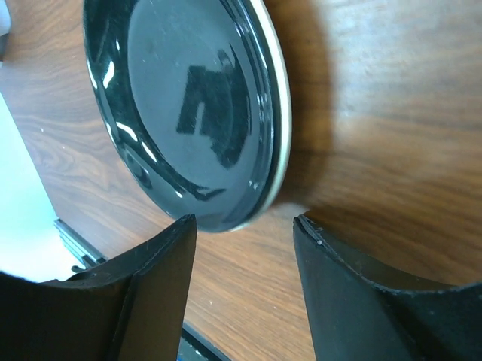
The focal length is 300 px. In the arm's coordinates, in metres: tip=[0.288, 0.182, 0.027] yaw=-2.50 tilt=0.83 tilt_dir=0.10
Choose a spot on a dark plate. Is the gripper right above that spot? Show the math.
Dark plate: at (190, 80)
Spot straight below the gripper: (244, 220)
Offset right in the image ≈ -0.043 m
Offset up in the image ≈ 0.062 m
Image right, in the arm's axes = (cos(yaw), sin(yaw)) = (cos(-2.50), sin(-2.50)) = (-0.801, -0.598)
Image up, in the arm's axes = (-sin(yaw), cos(yaw)) = (0.598, -0.801)
Move = offset right × image right + offset up × image up = -0.043 × (-0.801, -0.598) + 0.062 × (0.598, -0.801) = (0.072, -0.024) m
New position = tip + move = (0.288, 0.182) + (0.072, -0.024) = (0.360, 0.158) m
Distance to move = √(0.072² + (-0.024)²) = 0.076 m
Lined up (within 0.02 m)? 0.076 ≥ 0.02, so no
